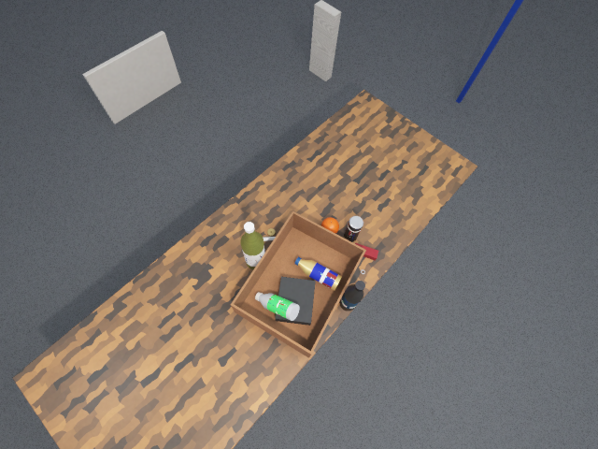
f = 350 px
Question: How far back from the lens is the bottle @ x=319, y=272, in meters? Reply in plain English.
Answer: It's about 1.24m away.

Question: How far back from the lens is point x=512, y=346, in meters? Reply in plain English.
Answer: It's about 2.01m away.

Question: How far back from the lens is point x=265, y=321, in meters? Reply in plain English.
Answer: It's about 1.21m away.

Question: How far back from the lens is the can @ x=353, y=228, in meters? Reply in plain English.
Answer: It's about 1.25m away.

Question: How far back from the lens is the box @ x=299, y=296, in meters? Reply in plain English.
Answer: It's about 1.21m away.

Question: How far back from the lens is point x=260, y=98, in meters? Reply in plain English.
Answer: It's about 2.76m away.

